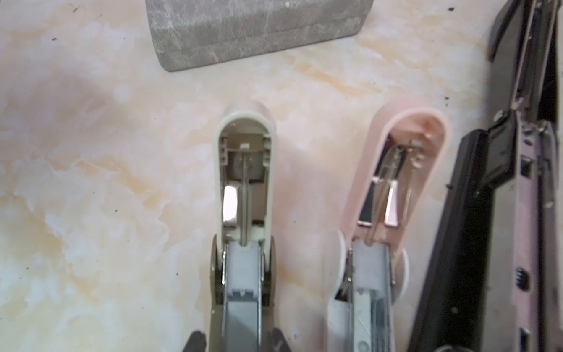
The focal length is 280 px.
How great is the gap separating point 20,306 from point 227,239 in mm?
105

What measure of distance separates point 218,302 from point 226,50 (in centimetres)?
16.1

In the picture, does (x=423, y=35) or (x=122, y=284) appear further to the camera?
(x=423, y=35)

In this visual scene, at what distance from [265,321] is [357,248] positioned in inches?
1.88

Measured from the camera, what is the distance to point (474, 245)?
0.480 ft

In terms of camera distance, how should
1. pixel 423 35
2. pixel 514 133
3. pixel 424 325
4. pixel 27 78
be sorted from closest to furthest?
pixel 424 325, pixel 514 133, pixel 27 78, pixel 423 35

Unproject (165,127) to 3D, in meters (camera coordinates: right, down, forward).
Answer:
(-0.076, -0.030, 0.175)

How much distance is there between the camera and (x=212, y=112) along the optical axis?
0.185 metres

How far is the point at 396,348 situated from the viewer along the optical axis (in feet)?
0.427

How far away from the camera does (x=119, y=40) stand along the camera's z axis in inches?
8.36

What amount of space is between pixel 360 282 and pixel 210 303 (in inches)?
2.63

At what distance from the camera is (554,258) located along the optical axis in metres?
0.125

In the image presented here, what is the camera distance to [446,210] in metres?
0.165

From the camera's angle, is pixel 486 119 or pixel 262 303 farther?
pixel 486 119

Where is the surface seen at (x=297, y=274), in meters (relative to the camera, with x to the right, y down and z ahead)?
(0.007, 0.045, 0.140)

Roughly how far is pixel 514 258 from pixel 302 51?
17.1 cm

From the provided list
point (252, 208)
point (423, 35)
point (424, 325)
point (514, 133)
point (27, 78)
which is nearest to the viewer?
point (252, 208)

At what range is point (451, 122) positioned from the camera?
0.202m

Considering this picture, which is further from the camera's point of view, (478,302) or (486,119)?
(486,119)

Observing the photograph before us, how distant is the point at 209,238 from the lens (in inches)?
5.60

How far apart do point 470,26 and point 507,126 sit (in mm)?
130

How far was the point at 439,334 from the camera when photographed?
12.8 cm

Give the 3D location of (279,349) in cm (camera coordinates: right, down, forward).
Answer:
(-0.1, 4.7, 8.1)
